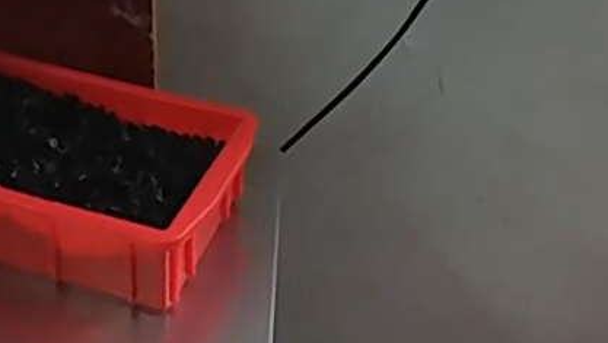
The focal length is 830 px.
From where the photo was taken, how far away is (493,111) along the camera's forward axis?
0.768m

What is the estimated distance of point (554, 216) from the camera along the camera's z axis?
872 mm

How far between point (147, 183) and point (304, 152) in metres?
0.301

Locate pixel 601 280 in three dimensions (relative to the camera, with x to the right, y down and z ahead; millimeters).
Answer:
(317, 117, 911)

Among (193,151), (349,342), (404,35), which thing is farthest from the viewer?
(349,342)

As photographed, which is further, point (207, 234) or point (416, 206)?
point (416, 206)

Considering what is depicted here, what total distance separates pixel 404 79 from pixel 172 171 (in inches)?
11.81

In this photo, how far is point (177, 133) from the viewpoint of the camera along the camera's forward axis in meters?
0.531

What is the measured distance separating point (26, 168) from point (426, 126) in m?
0.400

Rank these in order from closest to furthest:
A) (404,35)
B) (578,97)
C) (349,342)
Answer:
1. (404,35)
2. (578,97)
3. (349,342)

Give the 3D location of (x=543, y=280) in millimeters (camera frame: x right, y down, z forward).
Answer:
(254, 116, 903)

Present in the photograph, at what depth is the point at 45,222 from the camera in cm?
44.2

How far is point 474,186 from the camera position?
2.745ft

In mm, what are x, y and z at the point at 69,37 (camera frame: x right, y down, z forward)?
(-153, -88, 538)

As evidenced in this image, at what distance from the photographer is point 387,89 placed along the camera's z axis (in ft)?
2.429

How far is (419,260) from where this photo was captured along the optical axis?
872mm

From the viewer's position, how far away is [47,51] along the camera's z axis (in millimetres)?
542

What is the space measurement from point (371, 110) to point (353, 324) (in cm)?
24.2

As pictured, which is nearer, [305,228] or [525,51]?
[525,51]

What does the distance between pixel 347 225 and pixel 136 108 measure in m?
0.352

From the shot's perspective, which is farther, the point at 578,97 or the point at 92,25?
the point at 578,97

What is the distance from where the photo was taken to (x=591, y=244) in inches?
35.06

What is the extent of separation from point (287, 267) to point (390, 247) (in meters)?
0.107
